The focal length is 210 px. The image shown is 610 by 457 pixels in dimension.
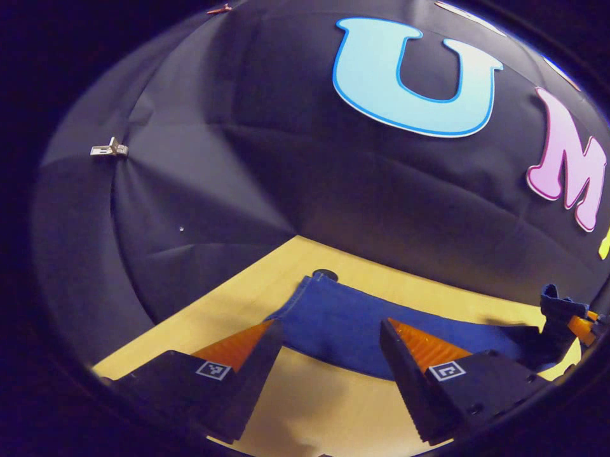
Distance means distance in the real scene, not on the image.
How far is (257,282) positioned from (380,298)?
0.24m

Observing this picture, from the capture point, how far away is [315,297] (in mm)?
331

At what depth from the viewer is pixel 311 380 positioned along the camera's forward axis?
0.18 metres

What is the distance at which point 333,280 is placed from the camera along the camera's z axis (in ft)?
1.27

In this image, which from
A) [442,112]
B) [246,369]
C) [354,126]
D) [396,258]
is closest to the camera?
[246,369]

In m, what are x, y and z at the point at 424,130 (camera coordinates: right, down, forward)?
(0.181, -0.180, 0.245)

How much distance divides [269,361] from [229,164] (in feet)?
1.47

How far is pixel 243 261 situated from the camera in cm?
48.1

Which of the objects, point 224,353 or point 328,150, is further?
point 328,150

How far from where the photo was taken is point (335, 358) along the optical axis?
0.721 ft

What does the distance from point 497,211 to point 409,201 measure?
0.19m

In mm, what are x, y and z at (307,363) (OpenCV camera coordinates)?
(-3, 199, 210)

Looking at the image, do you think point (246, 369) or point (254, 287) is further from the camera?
point (254, 287)

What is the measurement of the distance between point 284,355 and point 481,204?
16.96 inches

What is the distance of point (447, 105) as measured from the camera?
20.3 cm

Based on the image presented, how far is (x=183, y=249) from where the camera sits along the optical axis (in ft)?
1.58

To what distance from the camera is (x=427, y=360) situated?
0.229 feet

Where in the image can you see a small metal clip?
(108, 150)

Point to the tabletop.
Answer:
[319, 406]
